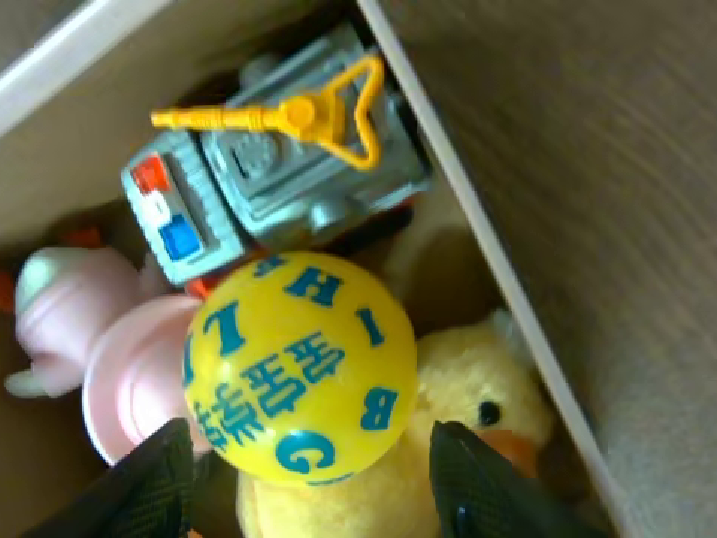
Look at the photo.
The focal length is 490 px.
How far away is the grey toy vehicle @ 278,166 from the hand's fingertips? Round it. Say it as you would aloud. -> three inches
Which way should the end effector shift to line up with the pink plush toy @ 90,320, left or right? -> left
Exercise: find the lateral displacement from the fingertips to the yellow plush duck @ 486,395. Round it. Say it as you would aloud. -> two inches right
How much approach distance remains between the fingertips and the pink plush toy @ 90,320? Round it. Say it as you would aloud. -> three inches
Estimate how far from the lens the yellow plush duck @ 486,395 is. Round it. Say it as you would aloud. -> six inches
